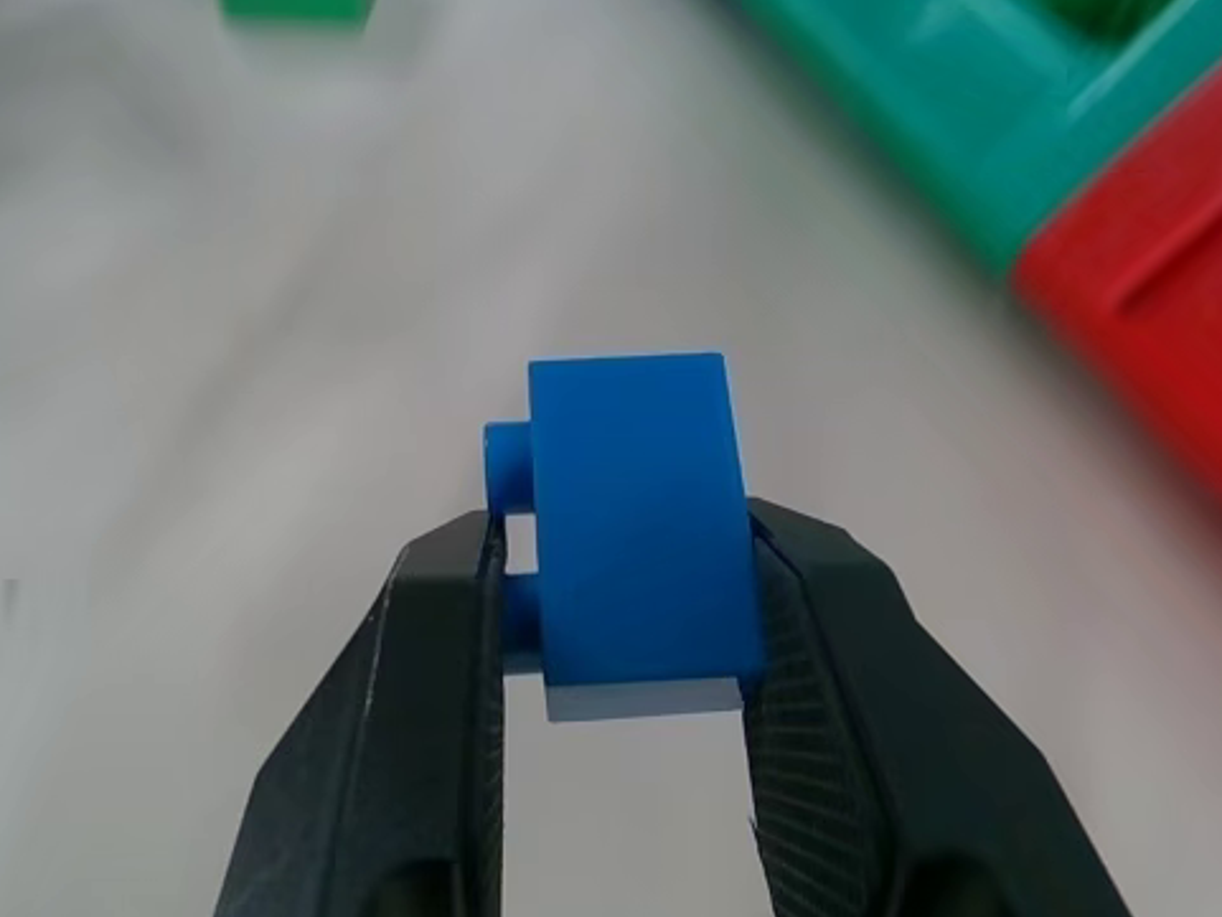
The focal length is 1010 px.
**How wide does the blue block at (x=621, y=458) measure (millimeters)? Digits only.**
18

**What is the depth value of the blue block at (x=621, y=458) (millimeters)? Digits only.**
91

